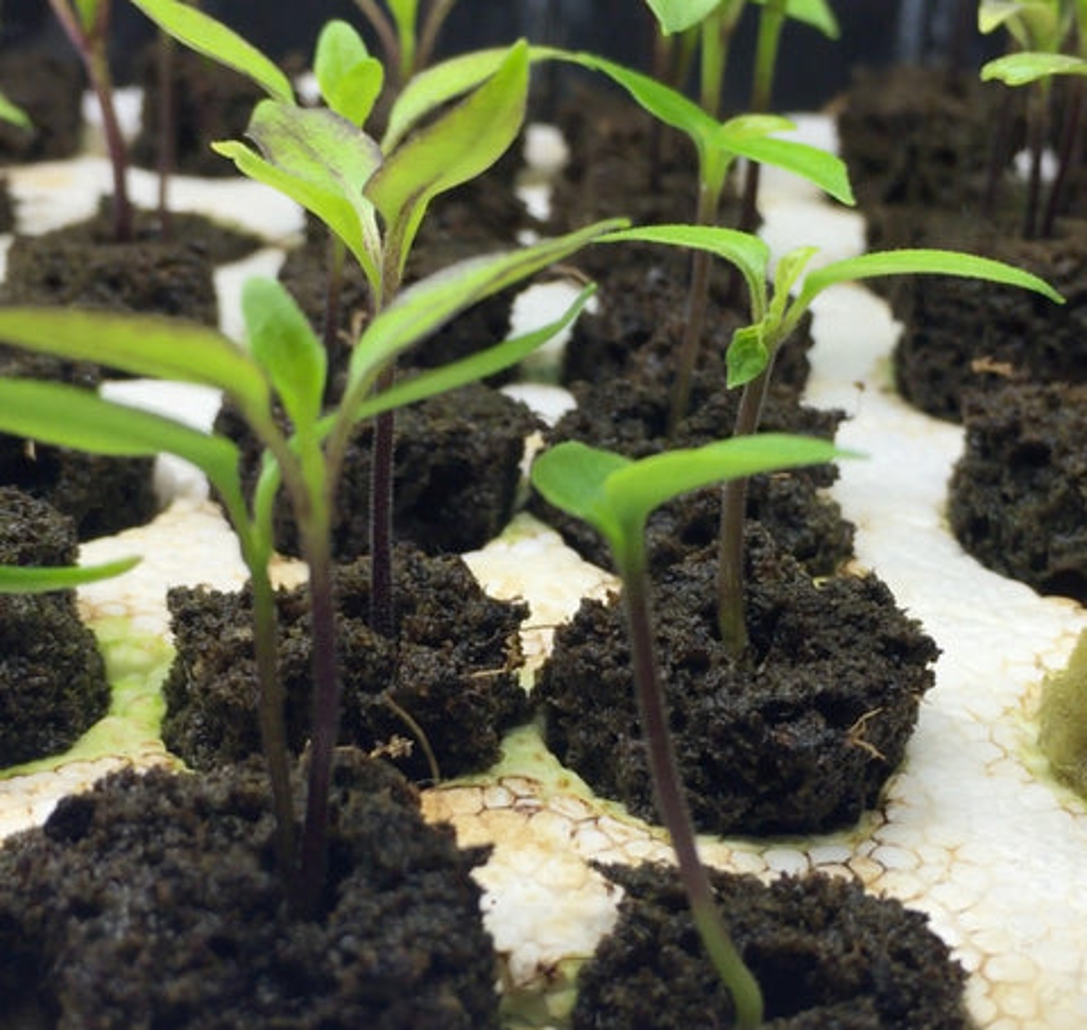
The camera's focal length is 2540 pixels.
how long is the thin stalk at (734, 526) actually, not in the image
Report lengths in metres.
0.027 m
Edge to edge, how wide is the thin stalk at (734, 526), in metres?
0.002 m
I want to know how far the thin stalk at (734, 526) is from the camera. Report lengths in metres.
0.224 m
